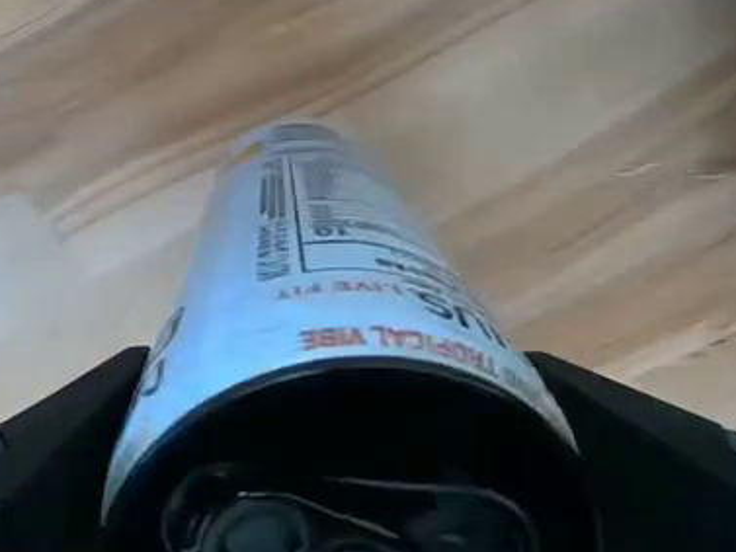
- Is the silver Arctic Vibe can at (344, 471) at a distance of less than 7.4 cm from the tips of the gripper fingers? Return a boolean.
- true
